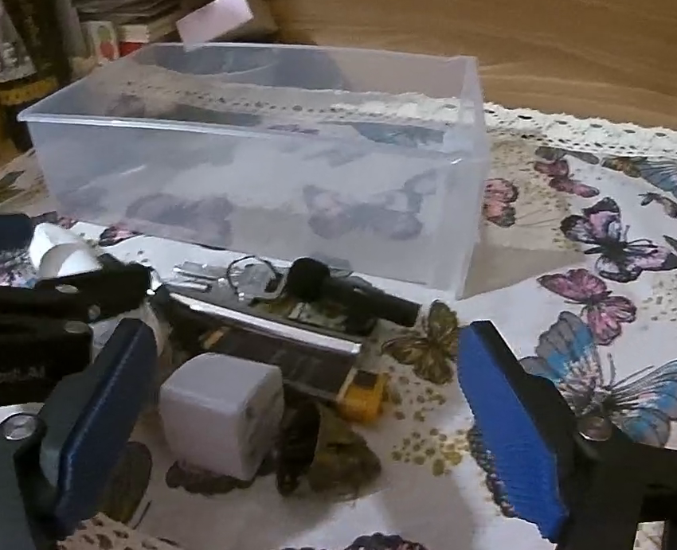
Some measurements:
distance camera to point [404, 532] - 145 mm
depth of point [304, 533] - 145 mm
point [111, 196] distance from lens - 253 mm
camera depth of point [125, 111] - 332 mm
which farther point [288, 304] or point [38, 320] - point [288, 304]
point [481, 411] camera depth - 100 mm
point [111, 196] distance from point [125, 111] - 116 mm
